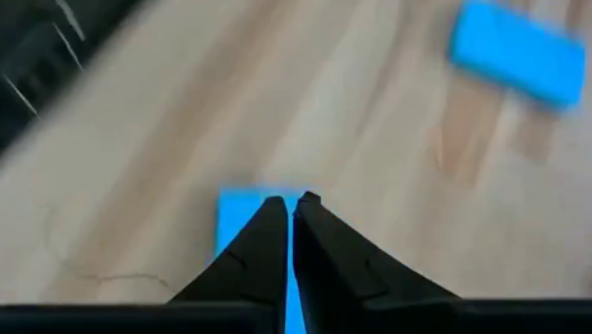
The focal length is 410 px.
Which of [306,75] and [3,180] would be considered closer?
[3,180]

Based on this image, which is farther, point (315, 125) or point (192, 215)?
point (315, 125)

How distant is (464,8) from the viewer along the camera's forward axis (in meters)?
0.34

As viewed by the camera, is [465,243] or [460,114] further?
[460,114]

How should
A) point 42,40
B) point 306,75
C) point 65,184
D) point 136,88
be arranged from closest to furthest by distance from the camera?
point 42,40 → point 65,184 → point 136,88 → point 306,75

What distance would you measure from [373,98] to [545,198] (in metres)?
0.14

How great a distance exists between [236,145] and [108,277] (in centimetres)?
11.2

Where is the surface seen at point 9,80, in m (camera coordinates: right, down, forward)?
(-0.155, -0.047, 0.207)

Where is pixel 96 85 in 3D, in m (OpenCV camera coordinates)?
(-0.135, -0.055, 0.266)

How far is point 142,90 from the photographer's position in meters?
0.27

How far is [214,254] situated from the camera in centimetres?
24.5

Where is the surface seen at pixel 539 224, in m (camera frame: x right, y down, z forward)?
(0.167, 0.039, 0.302)

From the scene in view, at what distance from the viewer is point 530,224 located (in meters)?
0.30

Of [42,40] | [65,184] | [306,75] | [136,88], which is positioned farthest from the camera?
[306,75]

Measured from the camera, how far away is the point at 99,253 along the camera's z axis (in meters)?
0.23

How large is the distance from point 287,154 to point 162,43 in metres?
0.12

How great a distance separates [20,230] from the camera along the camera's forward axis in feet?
0.74

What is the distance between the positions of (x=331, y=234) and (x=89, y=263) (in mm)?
195

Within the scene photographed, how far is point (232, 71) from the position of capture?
293mm

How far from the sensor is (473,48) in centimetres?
32.8

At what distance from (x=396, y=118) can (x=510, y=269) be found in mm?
124

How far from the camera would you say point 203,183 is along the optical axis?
0.26 m

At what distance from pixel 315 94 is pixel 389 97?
0.189ft
